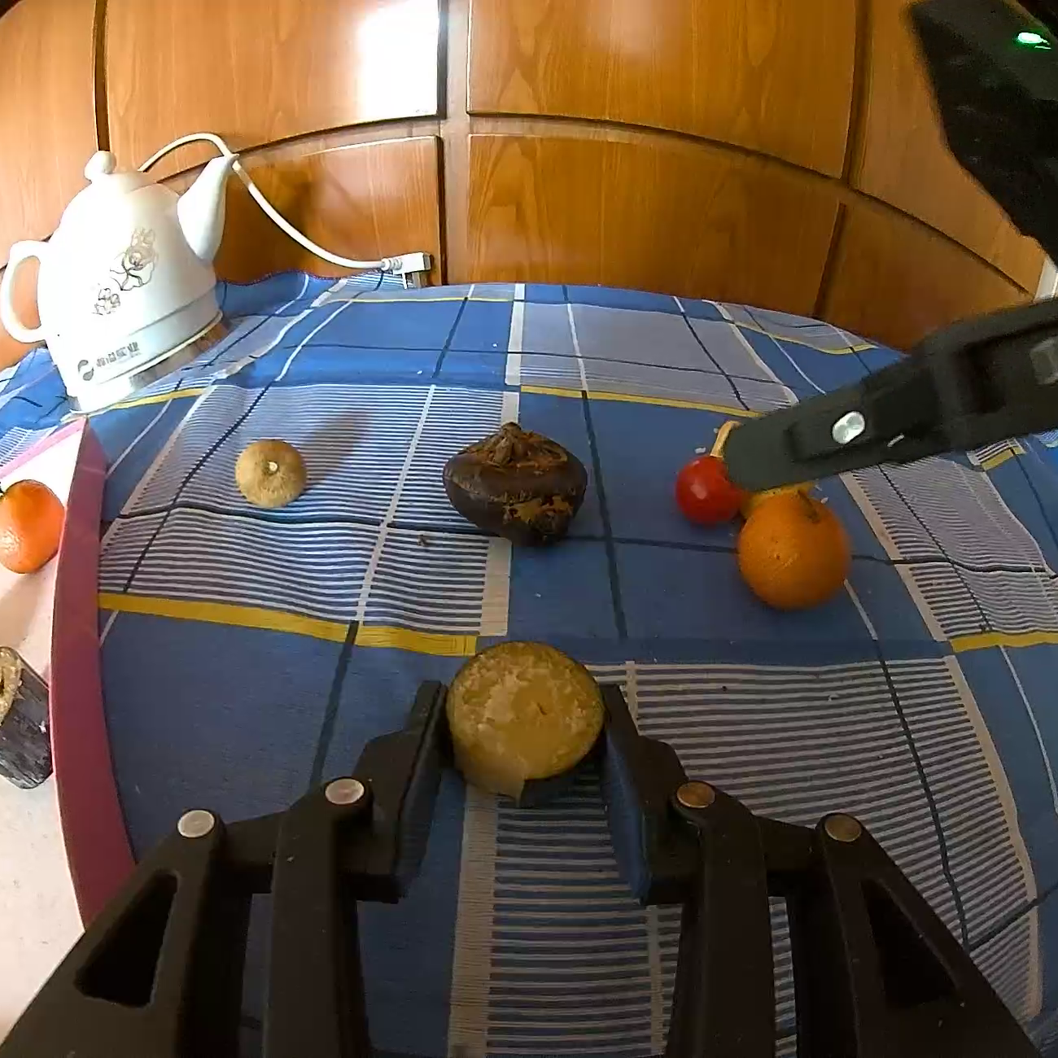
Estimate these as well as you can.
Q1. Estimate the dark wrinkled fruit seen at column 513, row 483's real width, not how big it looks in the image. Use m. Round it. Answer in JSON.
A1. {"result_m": 0.04}

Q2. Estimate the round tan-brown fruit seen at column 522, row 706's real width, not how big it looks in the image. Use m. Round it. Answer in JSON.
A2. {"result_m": 0.03}

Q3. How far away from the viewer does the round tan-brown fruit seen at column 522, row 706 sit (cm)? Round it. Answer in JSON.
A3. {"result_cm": 10}

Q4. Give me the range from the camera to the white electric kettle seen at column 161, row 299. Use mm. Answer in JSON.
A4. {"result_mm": 242}

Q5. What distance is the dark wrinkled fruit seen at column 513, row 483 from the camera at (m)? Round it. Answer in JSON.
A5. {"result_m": 0.16}

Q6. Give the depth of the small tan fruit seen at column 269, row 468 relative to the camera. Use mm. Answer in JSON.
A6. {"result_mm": 159}

